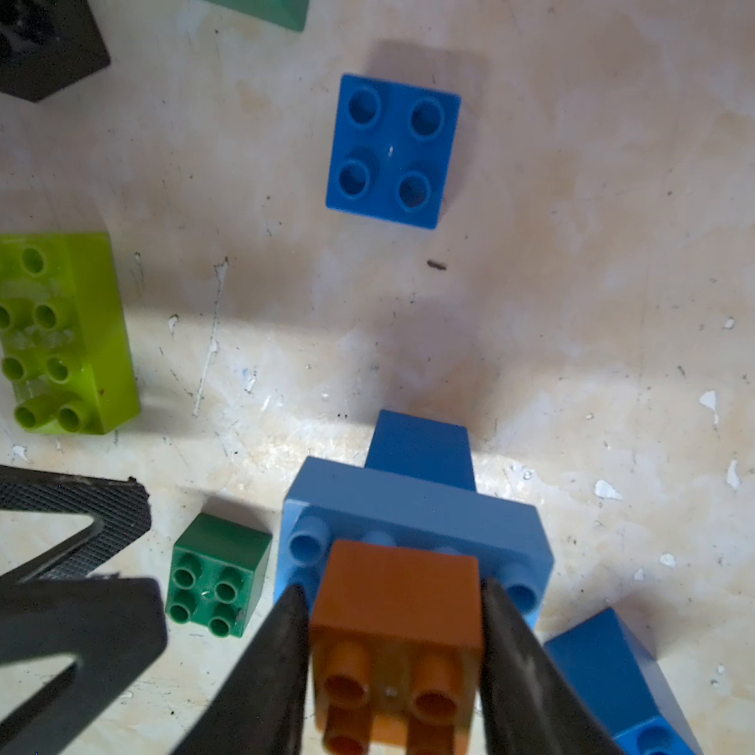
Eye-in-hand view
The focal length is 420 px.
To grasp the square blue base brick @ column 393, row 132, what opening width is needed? 3.1 centimeters.
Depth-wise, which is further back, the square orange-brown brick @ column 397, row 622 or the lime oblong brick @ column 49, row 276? The lime oblong brick.
